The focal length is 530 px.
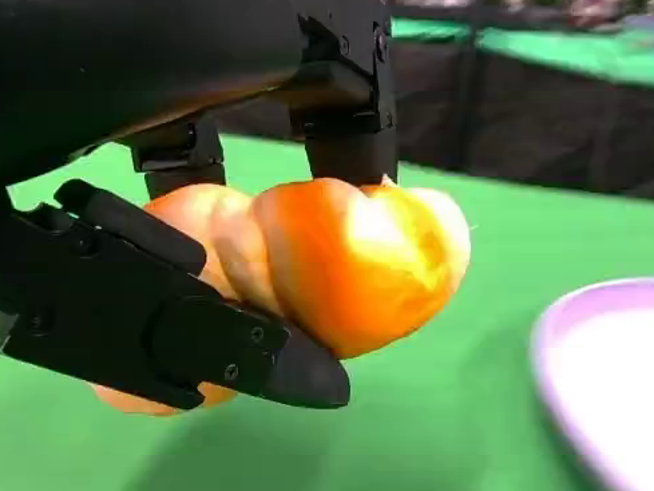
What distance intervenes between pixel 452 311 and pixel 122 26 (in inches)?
10.24

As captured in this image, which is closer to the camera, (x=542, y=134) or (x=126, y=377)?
(x=126, y=377)

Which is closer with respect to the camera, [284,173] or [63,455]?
[63,455]

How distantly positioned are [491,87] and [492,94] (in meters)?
0.012

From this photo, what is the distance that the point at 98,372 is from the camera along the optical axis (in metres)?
0.083

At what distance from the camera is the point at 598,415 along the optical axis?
22.1cm

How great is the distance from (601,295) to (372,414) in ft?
0.458

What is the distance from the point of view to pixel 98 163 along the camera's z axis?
0.520 m

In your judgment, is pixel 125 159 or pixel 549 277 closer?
pixel 549 277

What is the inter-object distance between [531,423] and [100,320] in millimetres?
194

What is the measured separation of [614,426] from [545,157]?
78.1 centimetres

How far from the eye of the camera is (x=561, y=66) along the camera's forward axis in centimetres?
84.9

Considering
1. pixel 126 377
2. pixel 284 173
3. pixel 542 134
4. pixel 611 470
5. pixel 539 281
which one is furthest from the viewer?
pixel 542 134

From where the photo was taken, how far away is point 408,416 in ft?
0.727

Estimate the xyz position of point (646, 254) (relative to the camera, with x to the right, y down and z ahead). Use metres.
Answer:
(0.224, 0.006, 0.374)

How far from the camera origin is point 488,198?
1.523ft

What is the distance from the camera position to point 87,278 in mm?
80

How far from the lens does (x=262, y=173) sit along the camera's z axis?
511 millimetres

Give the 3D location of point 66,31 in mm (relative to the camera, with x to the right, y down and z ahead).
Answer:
(-30, -25, 58)

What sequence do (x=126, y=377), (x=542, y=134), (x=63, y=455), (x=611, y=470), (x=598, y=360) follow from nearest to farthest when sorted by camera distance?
(x=126, y=377), (x=611, y=470), (x=63, y=455), (x=598, y=360), (x=542, y=134)

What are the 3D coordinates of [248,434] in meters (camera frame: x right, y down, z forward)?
(-0.031, 0.074, 0.209)

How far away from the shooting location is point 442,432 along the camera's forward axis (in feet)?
0.705

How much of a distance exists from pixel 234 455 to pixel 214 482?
1.3 cm
